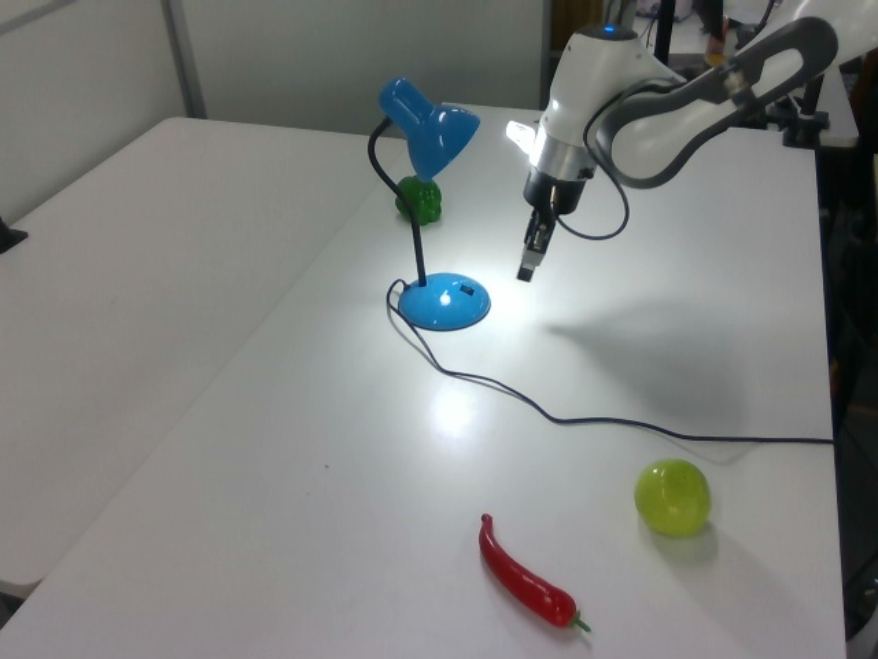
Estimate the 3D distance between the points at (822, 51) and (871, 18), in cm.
5.7
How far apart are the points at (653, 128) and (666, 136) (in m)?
0.016
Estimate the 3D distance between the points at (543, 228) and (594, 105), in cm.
18.0
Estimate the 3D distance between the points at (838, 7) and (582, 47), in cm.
26.6
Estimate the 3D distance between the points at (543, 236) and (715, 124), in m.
0.288
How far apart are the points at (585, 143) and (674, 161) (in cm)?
14.1
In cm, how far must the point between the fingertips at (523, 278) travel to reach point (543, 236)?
10.2
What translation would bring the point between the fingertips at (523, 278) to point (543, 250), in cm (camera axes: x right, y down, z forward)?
1.7, -3.0, -10.3
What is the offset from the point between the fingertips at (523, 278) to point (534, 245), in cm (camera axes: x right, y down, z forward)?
0.4, -3.7, -10.2
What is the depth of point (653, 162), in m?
0.907
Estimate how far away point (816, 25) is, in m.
0.824
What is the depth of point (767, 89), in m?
0.856
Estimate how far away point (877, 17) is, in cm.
82.7
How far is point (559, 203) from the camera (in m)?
1.076
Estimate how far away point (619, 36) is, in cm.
95.7
